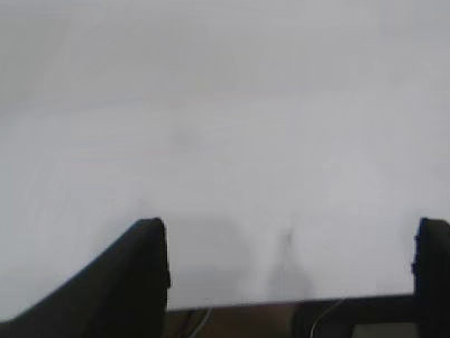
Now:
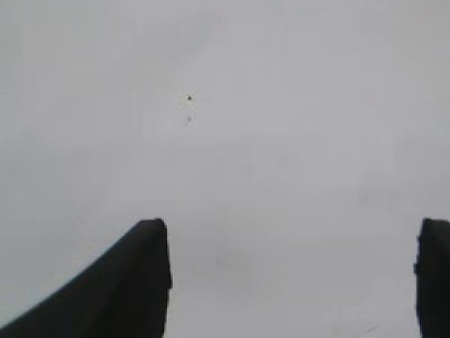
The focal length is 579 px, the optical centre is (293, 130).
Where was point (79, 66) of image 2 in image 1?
out of view
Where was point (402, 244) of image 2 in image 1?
[367, 140]
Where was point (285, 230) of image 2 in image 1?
[244, 123]
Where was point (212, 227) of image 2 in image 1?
[164, 117]
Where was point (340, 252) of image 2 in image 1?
[302, 147]
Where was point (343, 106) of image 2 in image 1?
out of view
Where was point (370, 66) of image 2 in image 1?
out of view
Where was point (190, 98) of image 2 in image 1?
out of view
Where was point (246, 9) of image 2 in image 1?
out of view
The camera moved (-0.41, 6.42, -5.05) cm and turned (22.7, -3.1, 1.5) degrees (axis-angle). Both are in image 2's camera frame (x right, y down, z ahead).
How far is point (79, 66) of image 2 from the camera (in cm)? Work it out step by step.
Match in image 1: out of view, so can't triangulate
Depth by eye ≈ 44.1 cm
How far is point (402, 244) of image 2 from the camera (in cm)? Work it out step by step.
Match in image 1: (367, 140)
Lens distortion: small
Corrected for the turn = (367, 140) rotated by (-22.7, 3.1, -1.5) degrees = (411, 383)
Disparity in y = 383 − 244 = 139 px
Pixels from centre = 383 − 130 = 253 px
Depth = (focal length × move down − pixels from centre × move ahead) ÷ disparity = (579 × 6.42 − 253 × (-5.05)) ÷ 139 = (3717.18 − (-1277.65)) ÷ 139 = 4994.83 ÷ 139 = 35.9 cm
